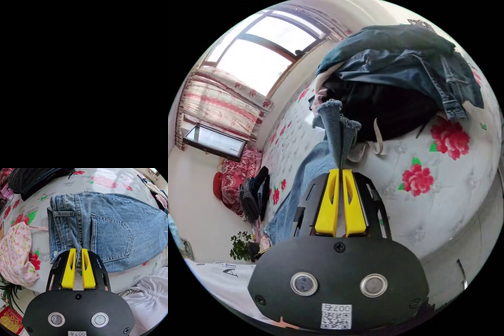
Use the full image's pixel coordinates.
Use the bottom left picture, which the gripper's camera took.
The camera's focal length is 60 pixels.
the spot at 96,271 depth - 8 cm.
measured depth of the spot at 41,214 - 18 cm.
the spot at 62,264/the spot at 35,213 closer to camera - The spot at 62,264.
